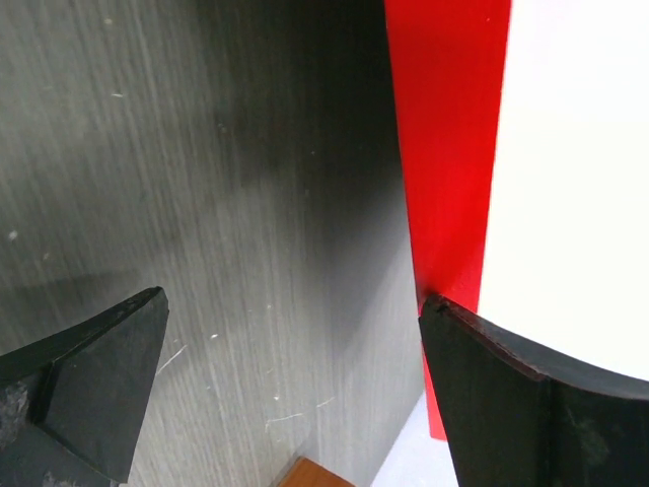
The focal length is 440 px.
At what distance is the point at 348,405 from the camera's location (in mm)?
381

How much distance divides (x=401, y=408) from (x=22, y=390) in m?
0.54

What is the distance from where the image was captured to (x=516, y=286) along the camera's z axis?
593mm

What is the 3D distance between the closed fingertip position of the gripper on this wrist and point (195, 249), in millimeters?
53

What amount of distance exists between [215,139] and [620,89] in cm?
45.0

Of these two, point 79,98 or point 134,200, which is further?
point 134,200

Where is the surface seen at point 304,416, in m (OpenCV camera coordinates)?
(-0.014, 0.124, 0.311)

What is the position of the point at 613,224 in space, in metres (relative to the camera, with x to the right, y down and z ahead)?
(0.322, -0.021, 0.504)

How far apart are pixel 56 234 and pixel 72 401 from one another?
59mm

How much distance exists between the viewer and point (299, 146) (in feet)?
0.73

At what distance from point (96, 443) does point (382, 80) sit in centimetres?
25.8

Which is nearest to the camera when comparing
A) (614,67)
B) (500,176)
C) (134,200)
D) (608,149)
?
(134,200)

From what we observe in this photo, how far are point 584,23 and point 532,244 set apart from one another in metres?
0.24

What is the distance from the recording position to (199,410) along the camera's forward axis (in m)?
0.20

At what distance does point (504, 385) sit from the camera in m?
0.09

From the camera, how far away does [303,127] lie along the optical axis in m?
0.22

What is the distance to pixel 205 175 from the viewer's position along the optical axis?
172 millimetres

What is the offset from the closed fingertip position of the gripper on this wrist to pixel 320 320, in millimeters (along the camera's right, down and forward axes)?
(9, 31, 146)

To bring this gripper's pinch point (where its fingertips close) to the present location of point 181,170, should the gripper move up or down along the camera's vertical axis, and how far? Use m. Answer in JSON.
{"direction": "up", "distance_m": 0.047}

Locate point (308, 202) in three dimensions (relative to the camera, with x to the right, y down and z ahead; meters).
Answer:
(-0.009, -0.023, 0.244)

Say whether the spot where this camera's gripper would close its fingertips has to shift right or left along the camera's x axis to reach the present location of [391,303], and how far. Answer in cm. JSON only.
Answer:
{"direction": "right", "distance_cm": 7.5}

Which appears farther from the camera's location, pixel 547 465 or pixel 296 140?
pixel 296 140

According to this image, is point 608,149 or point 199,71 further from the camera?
point 608,149

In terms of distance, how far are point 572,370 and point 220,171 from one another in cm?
14.1

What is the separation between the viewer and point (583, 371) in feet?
0.27

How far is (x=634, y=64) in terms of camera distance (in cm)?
43.7

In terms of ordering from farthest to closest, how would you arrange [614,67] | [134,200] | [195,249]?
[614,67], [195,249], [134,200]
